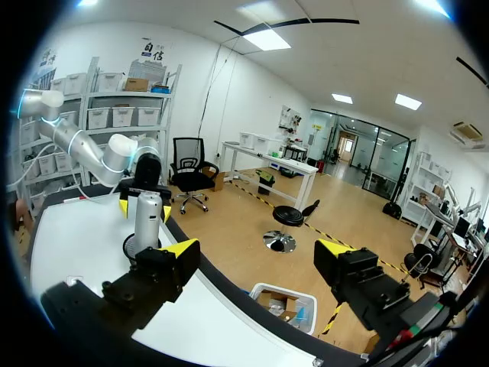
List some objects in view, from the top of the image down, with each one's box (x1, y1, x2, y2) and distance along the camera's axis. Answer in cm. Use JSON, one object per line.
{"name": "cardboard box", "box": [125, 78, 149, 92], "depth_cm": 120.4}
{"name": "white storage box", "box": [138, 107, 160, 126], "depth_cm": 151.5}
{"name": "white storage box", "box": [240, 132, 254, 149], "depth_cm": 241.6}
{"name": "white storage box", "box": [254, 135, 282, 154], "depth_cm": 225.6}
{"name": "black office chair", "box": [170, 138, 219, 214], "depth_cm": 196.9}
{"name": "white table", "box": [219, 142, 318, 210], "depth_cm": 186.8}
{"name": "black office chair", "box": [263, 200, 320, 253], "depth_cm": 167.9}
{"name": "cardboard box", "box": [257, 291, 297, 320], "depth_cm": 73.0}

